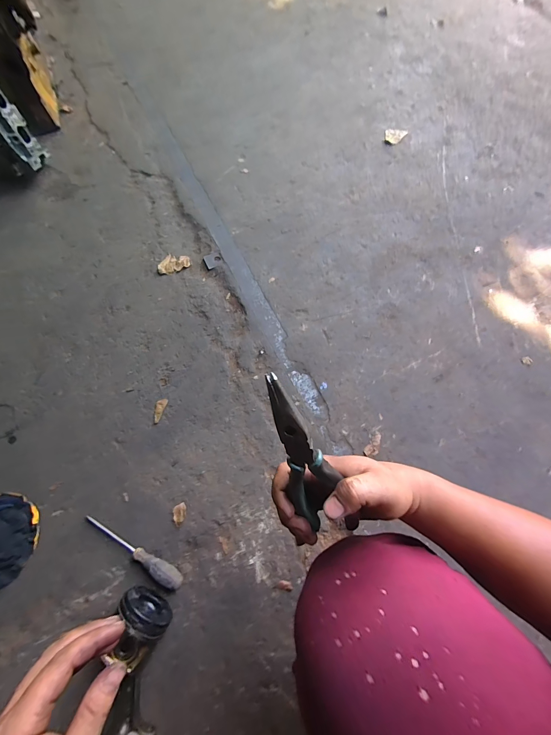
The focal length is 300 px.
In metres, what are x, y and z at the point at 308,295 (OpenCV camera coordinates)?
(0.091, -0.197, 0.822)

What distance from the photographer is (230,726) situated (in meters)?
0.494

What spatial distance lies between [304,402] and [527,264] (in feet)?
2.604

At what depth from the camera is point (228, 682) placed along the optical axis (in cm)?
51.5

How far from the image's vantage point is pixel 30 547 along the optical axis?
61.7cm

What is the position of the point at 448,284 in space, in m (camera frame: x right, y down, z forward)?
(0.485, -0.234, 0.845)

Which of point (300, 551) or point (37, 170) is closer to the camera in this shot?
point (300, 551)

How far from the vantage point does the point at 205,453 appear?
676 millimetres

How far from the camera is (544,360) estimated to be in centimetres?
75.0

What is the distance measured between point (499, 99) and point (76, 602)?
2.140 metres

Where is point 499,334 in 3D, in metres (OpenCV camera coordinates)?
(0.583, -0.085, 0.784)

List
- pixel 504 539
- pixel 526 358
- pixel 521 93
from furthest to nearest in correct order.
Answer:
pixel 521 93, pixel 526 358, pixel 504 539

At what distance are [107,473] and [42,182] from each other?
101.8 cm

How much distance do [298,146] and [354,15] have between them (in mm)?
1116

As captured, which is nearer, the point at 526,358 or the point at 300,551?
the point at 300,551

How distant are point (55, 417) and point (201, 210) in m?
0.714

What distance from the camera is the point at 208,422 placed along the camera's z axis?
708mm

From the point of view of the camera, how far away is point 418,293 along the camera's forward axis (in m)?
0.830

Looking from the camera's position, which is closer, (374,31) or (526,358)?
(526,358)

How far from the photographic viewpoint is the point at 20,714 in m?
0.204

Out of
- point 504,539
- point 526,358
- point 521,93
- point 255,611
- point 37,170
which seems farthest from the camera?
point 521,93

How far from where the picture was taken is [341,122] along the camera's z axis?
114.6 centimetres

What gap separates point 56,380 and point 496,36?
242.4cm
